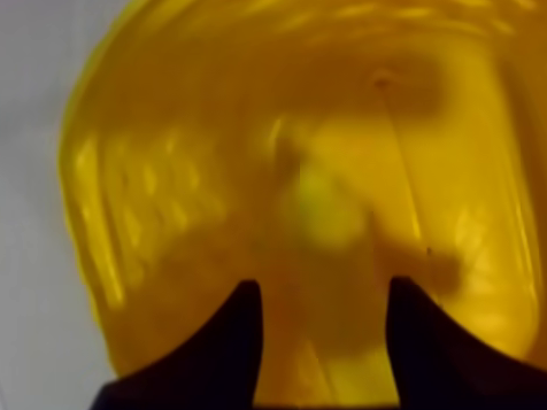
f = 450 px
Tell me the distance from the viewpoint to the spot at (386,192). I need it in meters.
Estimated at 0.191 m.
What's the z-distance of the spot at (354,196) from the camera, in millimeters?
192 mm from the camera.
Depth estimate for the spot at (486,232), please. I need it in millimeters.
About 186 mm.
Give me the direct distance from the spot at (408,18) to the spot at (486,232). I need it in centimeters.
About 10.2 cm, straight-line.
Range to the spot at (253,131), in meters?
About 0.190 m from the camera.
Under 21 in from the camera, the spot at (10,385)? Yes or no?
Yes.
